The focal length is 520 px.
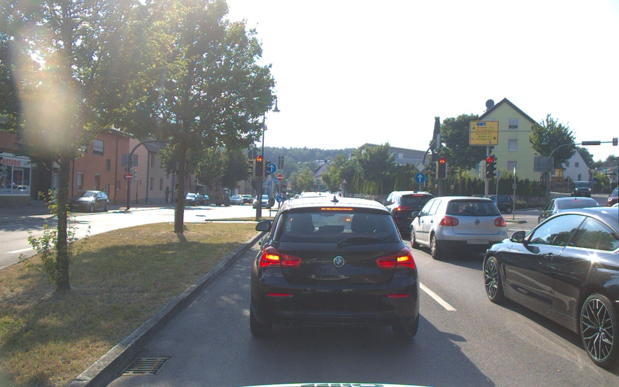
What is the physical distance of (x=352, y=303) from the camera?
4.89 m

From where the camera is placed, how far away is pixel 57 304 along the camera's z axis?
6245 millimetres

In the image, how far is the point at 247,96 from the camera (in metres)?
16.0

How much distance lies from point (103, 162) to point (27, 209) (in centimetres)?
1538

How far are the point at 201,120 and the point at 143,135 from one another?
6.45ft

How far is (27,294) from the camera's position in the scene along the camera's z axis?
6.94 metres

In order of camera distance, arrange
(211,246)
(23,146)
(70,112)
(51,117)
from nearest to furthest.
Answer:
1. (70,112)
2. (51,117)
3. (211,246)
4. (23,146)

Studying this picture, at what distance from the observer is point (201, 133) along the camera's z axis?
51.3 ft

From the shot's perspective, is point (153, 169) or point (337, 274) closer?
point (337, 274)

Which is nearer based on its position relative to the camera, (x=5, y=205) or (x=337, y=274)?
(x=337, y=274)

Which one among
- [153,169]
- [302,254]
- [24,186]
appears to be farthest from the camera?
[153,169]

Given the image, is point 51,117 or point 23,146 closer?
point 51,117

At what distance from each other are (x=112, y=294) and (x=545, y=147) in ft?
194

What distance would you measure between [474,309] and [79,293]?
524 cm

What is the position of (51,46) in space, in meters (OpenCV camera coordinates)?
(-3.12, -1.62, 6.16)

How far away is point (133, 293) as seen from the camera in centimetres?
711

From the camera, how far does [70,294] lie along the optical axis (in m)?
6.78

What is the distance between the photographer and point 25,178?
36.8 metres

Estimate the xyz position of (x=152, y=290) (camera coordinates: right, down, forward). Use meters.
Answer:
(-2.26, 1.33, 7.26)

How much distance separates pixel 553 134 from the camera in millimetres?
56978

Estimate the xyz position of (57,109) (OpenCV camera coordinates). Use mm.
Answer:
(-3077, -922, 6228)

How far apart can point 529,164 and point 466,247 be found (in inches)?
2425

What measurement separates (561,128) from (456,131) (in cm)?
1413
